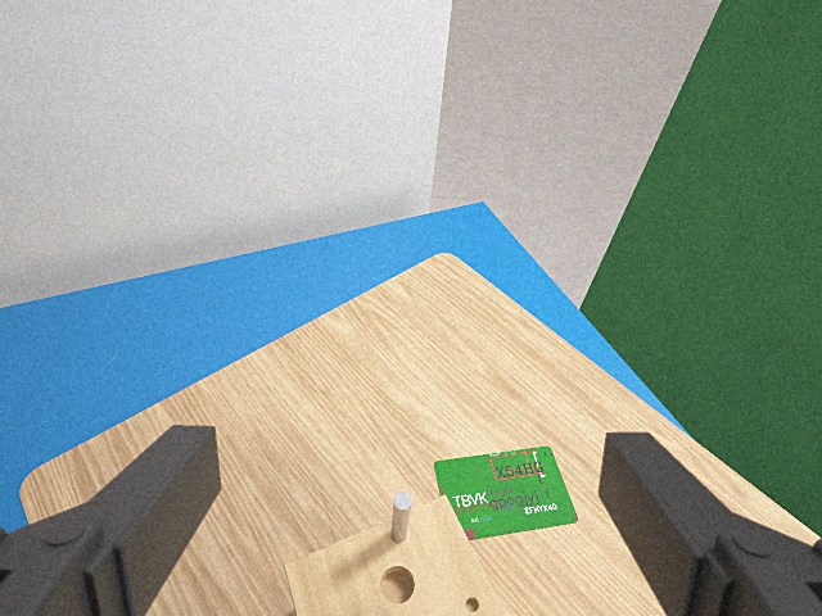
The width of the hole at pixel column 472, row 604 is 0.006 meters.
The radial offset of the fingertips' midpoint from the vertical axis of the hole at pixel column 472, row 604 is 0.036 meters.
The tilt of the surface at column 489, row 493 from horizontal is 0°.
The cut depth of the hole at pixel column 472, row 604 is 0.004 meters.
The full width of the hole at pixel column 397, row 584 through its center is 0.015 meters.
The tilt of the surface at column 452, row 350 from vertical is 90°.
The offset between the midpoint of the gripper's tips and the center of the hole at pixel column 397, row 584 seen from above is 0.012 meters.
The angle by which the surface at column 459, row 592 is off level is 0°.
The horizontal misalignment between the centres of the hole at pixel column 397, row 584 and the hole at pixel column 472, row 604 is 0.034 meters.
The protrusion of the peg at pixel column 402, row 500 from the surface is 0.042 meters.
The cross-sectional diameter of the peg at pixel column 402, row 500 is 0.007 meters.
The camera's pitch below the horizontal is 47°.
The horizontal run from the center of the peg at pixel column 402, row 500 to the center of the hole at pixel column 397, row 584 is 0.021 meters.
